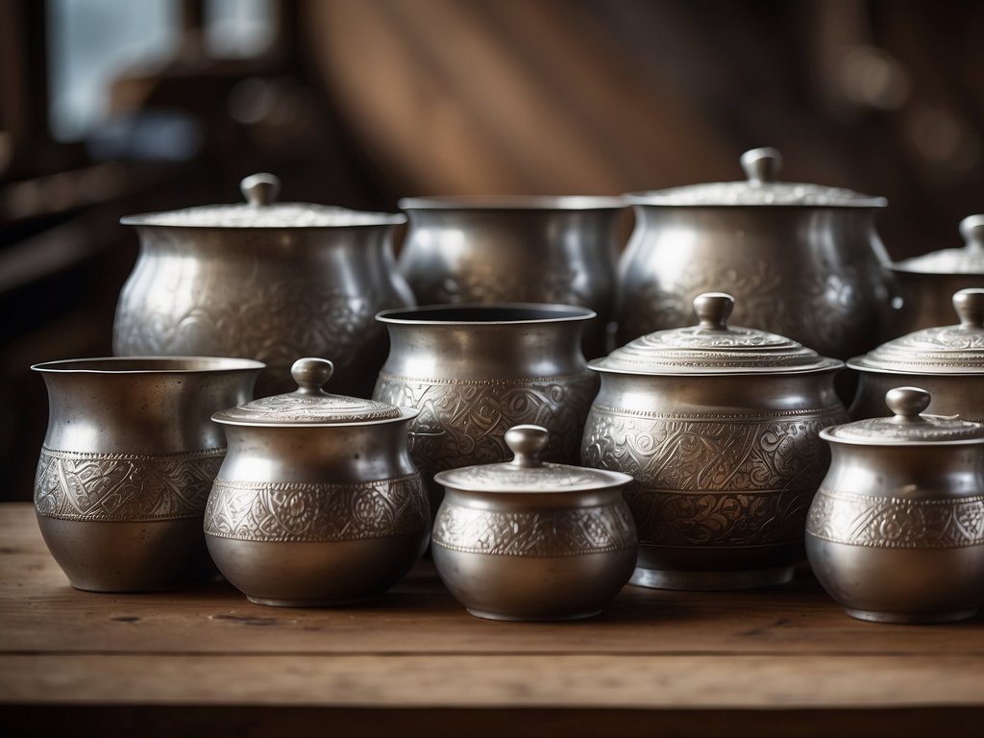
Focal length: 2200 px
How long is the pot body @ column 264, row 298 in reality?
The real-world length of the pot body @ column 264, row 298 comes to approximately 0.18 metres.
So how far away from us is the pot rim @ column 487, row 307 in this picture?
The picture puts the pot rim @ column 487, row 307 at a depth of 1.38 metres.
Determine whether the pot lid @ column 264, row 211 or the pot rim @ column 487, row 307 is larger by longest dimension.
Physically, out of the pot rim @ column 487, row 307 and the pot lid @ column 264, row 211, the larger is the pot lid.
